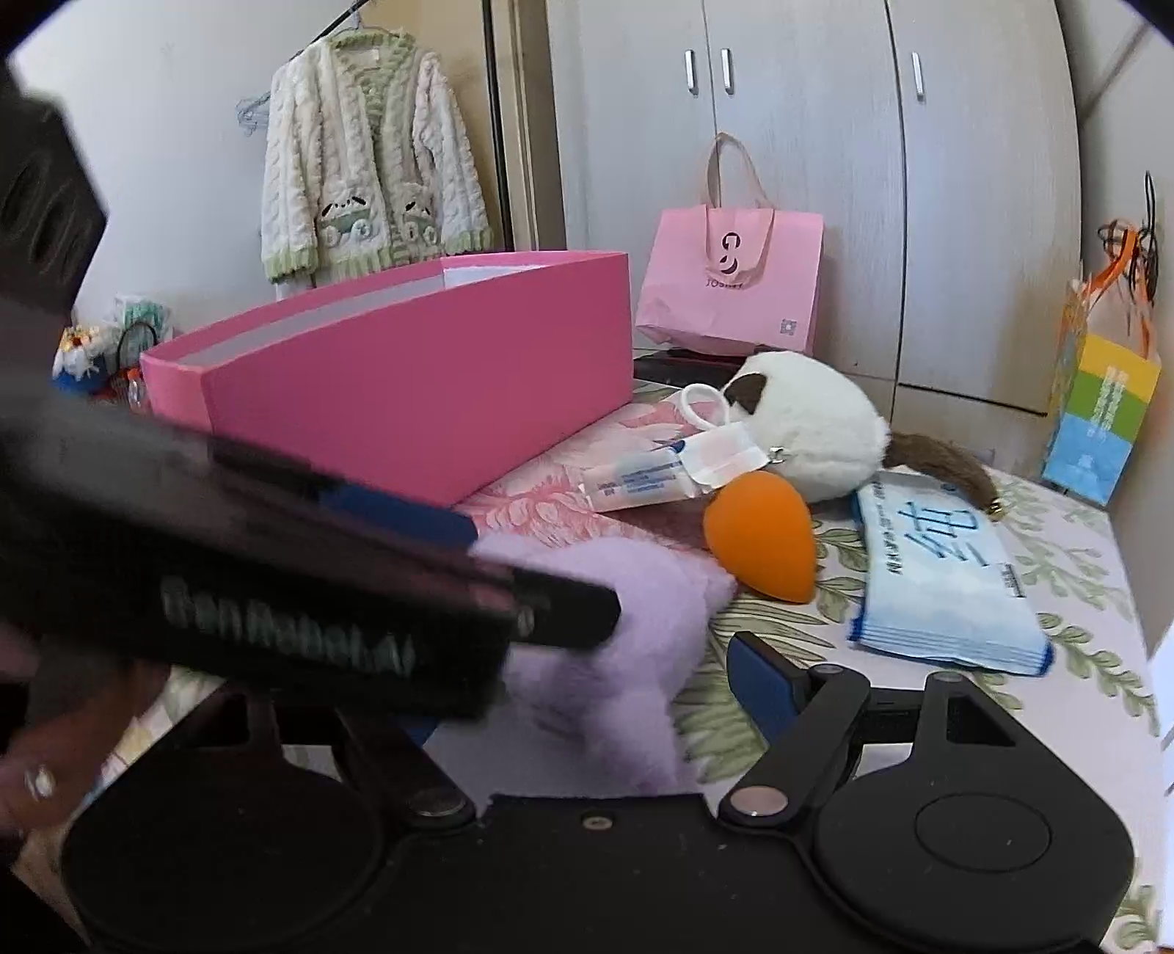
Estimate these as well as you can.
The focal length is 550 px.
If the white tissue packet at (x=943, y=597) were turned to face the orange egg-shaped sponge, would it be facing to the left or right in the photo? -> left
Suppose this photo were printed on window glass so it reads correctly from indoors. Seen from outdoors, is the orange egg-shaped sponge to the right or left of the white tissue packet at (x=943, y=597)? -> right
